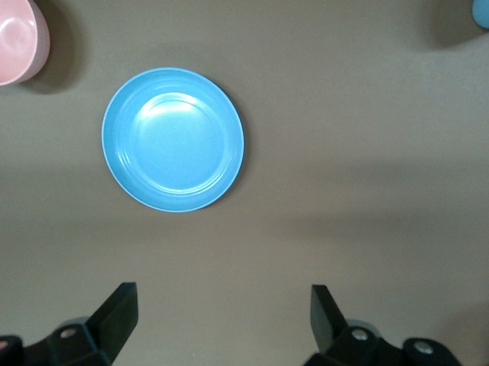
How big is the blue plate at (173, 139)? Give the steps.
Real size ≈ 20.2 cm
Opposite edges: (172, 68), (172, 212)
Size in the image = 212 - 68 = 144 px
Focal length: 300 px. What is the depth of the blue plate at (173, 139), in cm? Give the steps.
Distance = focal length × real size / size in the image = 300 × 20.2 / 144 = 42.1 cm
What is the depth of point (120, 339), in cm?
12.9
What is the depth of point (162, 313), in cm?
49.7
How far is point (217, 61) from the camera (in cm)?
40.3
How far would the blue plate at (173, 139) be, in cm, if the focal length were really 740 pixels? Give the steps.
Distance = focal length × real size / size in the image = 740 × 20.2 / 144 = 103.8 cm
